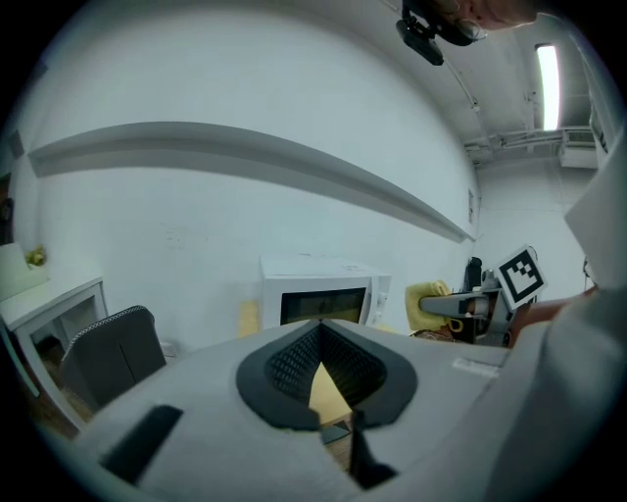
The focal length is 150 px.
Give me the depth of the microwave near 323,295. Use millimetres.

Maybe 387 mm.

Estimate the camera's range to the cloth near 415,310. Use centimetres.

Its depth is about 21.7 cm.

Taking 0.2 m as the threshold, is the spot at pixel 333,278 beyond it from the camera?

Yes

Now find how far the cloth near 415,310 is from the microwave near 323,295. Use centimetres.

Roughly 22.9 cm.

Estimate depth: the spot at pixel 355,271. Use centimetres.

About 49.3 cm.

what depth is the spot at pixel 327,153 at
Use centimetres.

About 61.4 cm.

